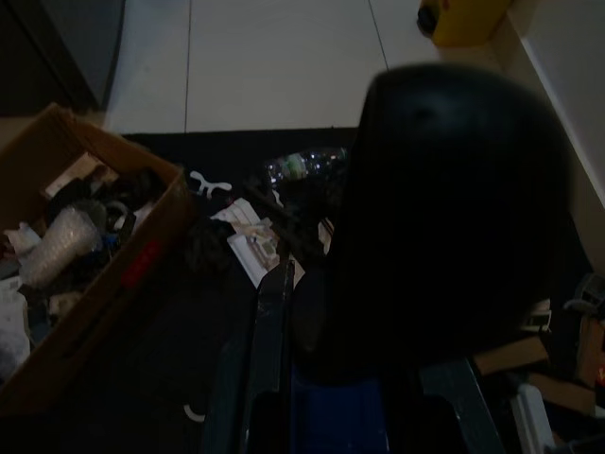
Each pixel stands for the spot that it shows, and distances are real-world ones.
The spot at (105,132) and the spot at (565,112) sit about 0.86m from each other.
In the comparison between the spot at (105,132) and the spot at (457,379), the closer to the camera is the spot at (457,379).
In camera coordinates, the spot at (151,387) has a depth of 0.55m.
Out of the spot at (565,112) and the spot at (158,440), the one further from the camera is the spot at (565,112).
The estimated depth of the spot at (140,201) from the camera is 0.58m.
From the spot at (158,440) to the spot at (140,201) it is 0.34m.
The camera depth at the spot at (143,329) is 0.58m.
The straight-line distance between the spot at (151,387) and the spot at (143,329) is 0.09m.
